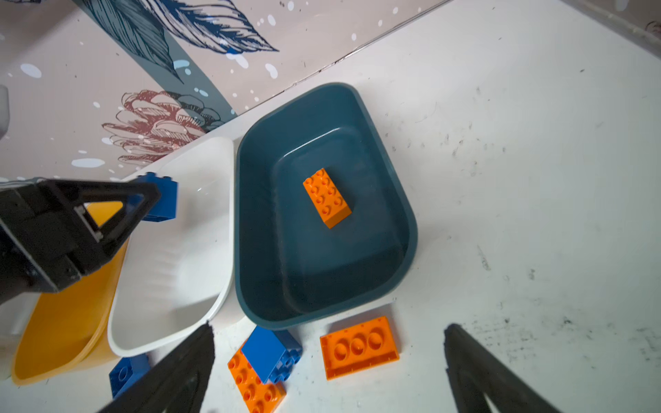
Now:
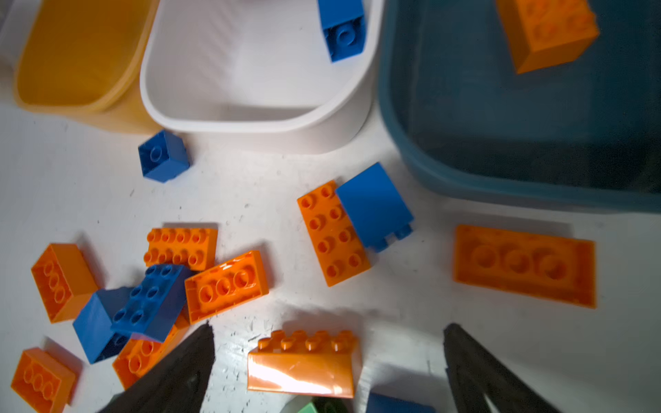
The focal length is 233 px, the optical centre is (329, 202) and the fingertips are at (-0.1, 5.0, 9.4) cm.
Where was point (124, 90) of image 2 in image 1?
[97, 340]
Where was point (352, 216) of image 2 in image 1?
[252, 364]
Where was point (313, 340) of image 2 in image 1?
out of view
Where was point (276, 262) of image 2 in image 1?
out of view
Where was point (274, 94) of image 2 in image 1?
[205, 289]
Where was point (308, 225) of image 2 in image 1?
[236, 381]
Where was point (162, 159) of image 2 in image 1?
[128, 376]
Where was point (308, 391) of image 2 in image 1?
out of view
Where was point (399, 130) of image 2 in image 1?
[250, 312]
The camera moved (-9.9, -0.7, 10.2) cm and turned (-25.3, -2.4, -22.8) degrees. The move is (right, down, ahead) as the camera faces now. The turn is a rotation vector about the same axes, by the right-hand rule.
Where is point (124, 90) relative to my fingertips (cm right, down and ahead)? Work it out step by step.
Same point in image 1: (97, 340)
Lens distortion: small, but non-square pixels can throw off triangulation
Depth ≈ 16.7 cm
Right of the camera ≈ -14.8 cm
Down from the camera ≈ -7.6 cm
From the fingertips = (right, down, depth) − fingertips = (-14.8, -7.6, 16.7) − (-0.1, 5.0, 9.4) = (-14.7, -12.6, 7.3) cm
Would the fingertips close on that exact spot? no
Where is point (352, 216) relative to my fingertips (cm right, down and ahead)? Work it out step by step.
Same point in image 1: (252, 364)
Lens distortion: small
Without the rotation = (252, 364) rotated by (25.3, 2.4, 22.8) degrees = (244, 210)
Shift in x = 244 − 352 = -108 px
Pixels from centre = 244 − 329 = -85 px
Depth = (focal length × move right − pixels from centre × move ahead) / shift = (233 × (-9.9) − (-85) × 10.2) / (-108) = (-2306.7 − (-867)) / (-108) = -1439.7 / (-108) = 13.3 cm
Right of the camera = (x − centre x) × depth / focal length = (352 − 329) × 13.3 / 233 = 1.3 cm
Down from the camera = (y − centre y) × depth / focal length = (216 − 202) × 13.3 / 233 = 0.8 cm
From the fingertips = (right, down, depth) − fingertips = (1.3, 0.8, 13.3) − (-0.1, 5.0, 9.4) = (1.4, -4.2, 3.9) cm
Would the fingertips close on that exact spot? no
